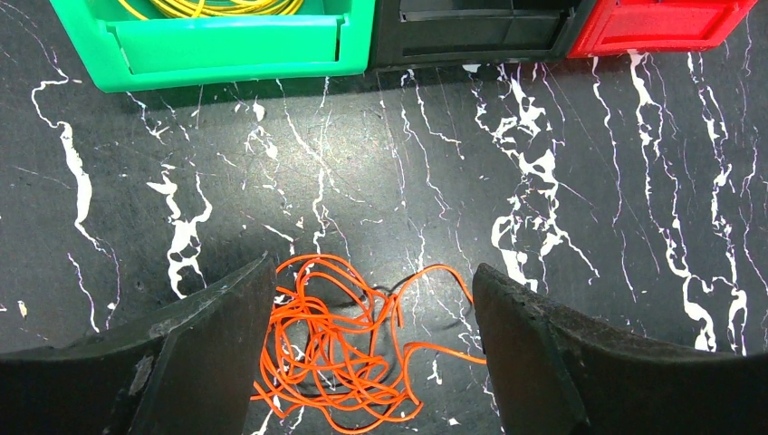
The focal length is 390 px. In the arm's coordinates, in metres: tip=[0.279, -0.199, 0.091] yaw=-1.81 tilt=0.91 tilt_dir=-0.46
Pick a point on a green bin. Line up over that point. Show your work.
Green bin: pixel (161, 52)
Going straight down, the gripper lands at: (335, 252)
Offset right in the picture ≈ -0.081 m
Offset up in the picture ≈ 0.087 m
Picture right, in the arm's axes = (cos(yaw), sin(yaw)) = (cos(-1.81), sin(-1.81)) = (-0.237, -0.972)
Picture up, in the arm's axes = (-sin(yaw), cos(yaw)) = (0.972, -0.237)
Move = offset right × picture right + offset up × picture up = -0.081 × (-0.237, -0.972) + 0.087 × (0.972, -0.237) = (0.104, 0.058) m
Goal = tip + move = (0.279, -0.199) + (0.104, 0.058) = (0.383, -0.141) m
Distance to move = √(0.104² + 0.058²) = 0.119 m
Lined up before moving (within 0.02 m)? 0.119 ≥ 0.02, so no
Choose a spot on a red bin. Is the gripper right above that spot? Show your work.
Red bin: pixel (630, 24)
Going straight down, the gripper lands at: (335, 252)
Offset right in the picture ≈ 0.160 m
Offset up in the picture ≈ 0.130 m
Picture right, in the arm's axes = (cos(yaw), sin(yaw)) = (cos(-1.81), sin(-1.81)) = (-0.237, -0.972)
Picture up, in the arm's axes = (-sin(yaw), cos(yaw)) = (0.972, -0.237)
Move = offset right × picture right + offset up × picture up = 0.160 × (-0.237, -0.972) + 0.130 × (0.972, -0.237) = (0.088, -0.186) m
Goal = tip + move = (0.279, -0.199) + (0.088, -0.186) = (0.367, -0.385) m
Distance to move = √(0.088² + (-0.186)²) = 0.206 m
Lined up (within 0.02 m)? 0.206 ≥ 0.02, so no
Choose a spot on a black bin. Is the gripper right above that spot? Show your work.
Black bin: pixel (430, 32)
Going straight down, the gripper lands at: (335, 252)
Offset right in the picture ≈ 0.038 m
Offset up in the picture ≈ 0.110 m
Picture right, in the arm's axes = (cos(yaw), sin(yaw)) = (cos(-1.81), sin(-1.81)) = (-0.237, -0.972)
Picture up, in the arm's axes = (-sin(yaw), cos(yaw)) = (0.972, -0.237)
Move = offset right × picture right + offset up × picture up = 0.038 × (-0.237, -0.972) + 0.110 × (0.972, -0.237) = (0.098, -0.063) m
Goal = tip + move = (0.279, -0.199) + (0.098, -0.063) = (0.377, -0.262) m
Distance to move = √(0.098² + (-0.063)²) = 0.117 m
Lined up (within 0.02 m)? 0.117 ≥ 0.02, so no
